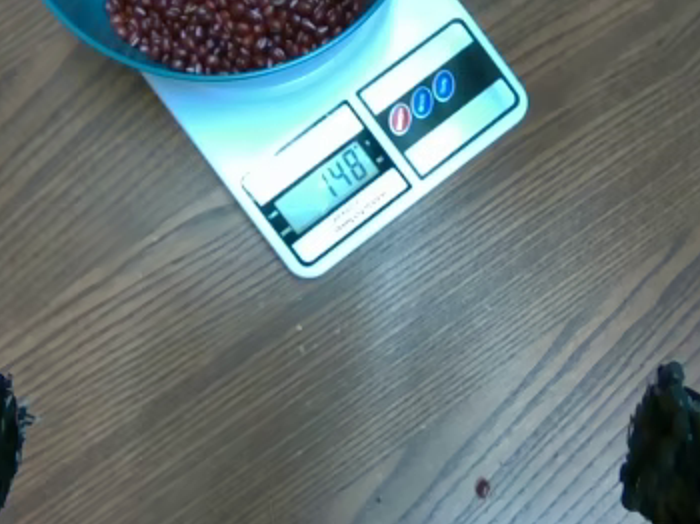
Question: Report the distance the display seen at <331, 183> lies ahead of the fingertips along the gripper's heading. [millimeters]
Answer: Approximately 225 millimeters

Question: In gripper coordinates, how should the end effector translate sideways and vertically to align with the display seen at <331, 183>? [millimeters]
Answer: Left 3 millimeters; down 74 millimeters

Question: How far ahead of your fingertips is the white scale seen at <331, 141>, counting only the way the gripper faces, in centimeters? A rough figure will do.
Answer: Approximately 23 centimeters

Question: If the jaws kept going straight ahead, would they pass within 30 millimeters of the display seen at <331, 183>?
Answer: No

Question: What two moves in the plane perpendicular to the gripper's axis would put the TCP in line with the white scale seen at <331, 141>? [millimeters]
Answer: Left 3 millimeters; down 54 millimeters

